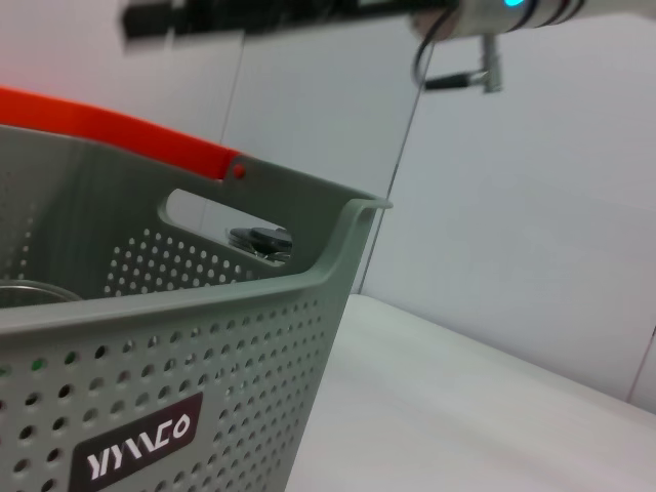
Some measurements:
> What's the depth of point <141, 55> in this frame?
~48.7 cm
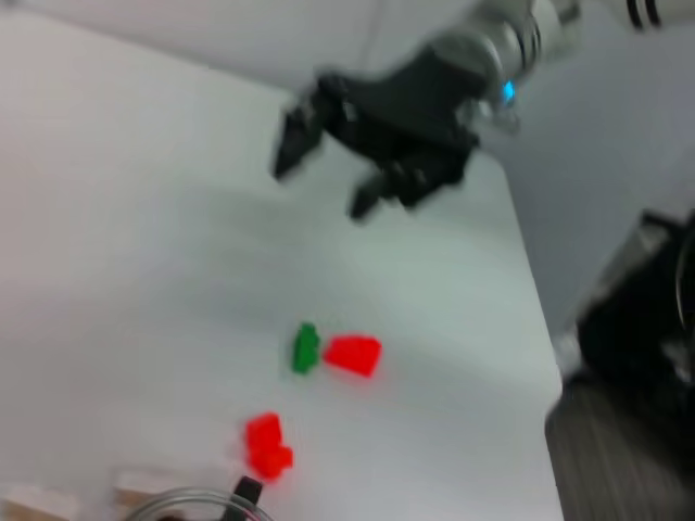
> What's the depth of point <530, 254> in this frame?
~89.5 cm
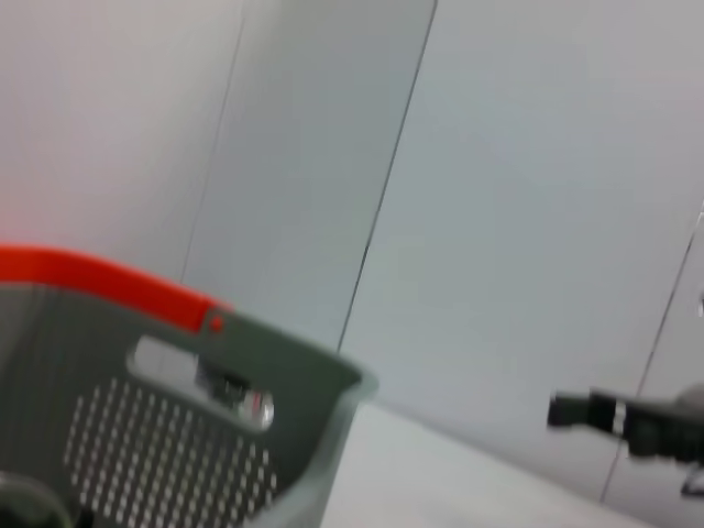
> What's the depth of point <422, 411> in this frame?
~91.9 cm
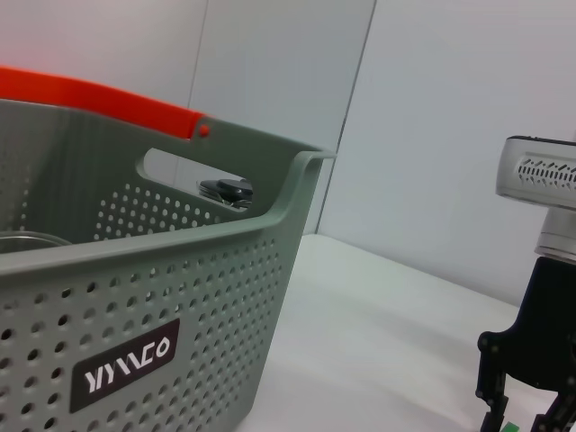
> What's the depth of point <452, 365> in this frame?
~55.5 cm
